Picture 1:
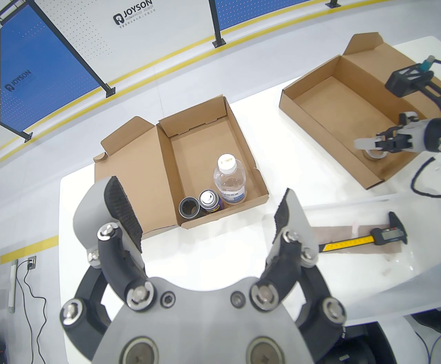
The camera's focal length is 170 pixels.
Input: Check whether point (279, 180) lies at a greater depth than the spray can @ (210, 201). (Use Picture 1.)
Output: yes
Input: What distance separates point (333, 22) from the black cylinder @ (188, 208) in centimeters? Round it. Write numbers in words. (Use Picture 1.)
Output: two hundred sixty-eight centimetres
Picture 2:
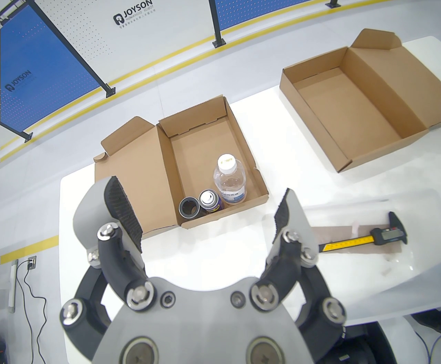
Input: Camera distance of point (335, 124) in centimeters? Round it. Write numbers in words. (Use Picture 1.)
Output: forty-four centimetres
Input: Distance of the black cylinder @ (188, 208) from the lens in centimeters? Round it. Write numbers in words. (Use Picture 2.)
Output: thirty-nine centimetres
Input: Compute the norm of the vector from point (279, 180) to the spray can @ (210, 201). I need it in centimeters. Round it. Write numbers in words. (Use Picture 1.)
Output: twenty-one centimetres
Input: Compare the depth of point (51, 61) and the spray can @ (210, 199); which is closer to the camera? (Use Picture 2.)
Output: the spray can @ (210, 199)
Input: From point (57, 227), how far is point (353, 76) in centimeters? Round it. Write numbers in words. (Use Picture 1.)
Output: two hundred thirty-two centimetres
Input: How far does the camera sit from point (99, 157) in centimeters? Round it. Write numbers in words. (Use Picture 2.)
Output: fifty-four centimetres
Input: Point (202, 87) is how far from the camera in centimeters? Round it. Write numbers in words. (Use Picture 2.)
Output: one hundred seventy-three centimetres
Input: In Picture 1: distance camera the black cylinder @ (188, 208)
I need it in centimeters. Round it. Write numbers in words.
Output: thirty-nine centimetres
